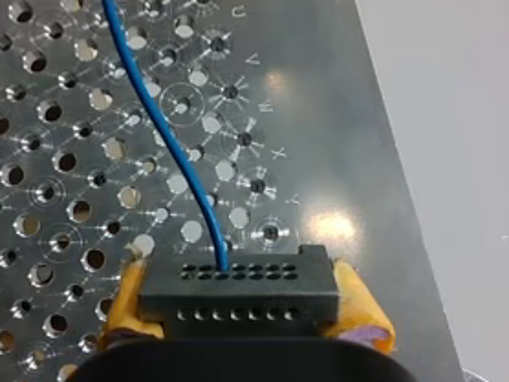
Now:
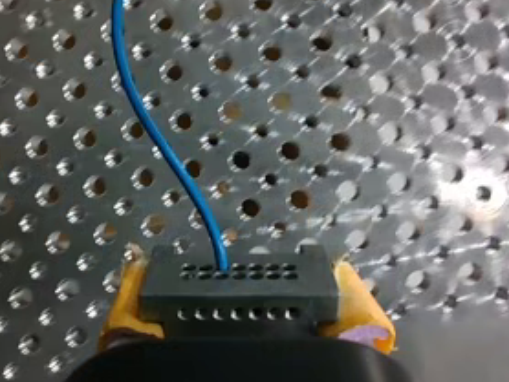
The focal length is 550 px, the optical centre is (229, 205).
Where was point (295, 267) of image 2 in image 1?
on the gripper
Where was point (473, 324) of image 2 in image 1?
out of view
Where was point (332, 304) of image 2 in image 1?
on the gripper
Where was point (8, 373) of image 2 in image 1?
out of view
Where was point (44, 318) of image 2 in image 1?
out of view
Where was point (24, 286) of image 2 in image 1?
out of view
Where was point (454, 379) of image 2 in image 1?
out of view
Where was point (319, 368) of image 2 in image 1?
on the gripper
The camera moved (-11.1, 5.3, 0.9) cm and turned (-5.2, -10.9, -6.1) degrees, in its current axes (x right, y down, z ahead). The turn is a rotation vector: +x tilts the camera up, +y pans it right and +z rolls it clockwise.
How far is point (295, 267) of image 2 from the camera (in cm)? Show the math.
In image 1: it moves with the camera, so can't triangulate
Estimated depth ≈ 12.0 cm
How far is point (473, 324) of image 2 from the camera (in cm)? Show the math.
In image 1: out of view, so can't triangulate
Estimated depth ≈ 21.7 cm
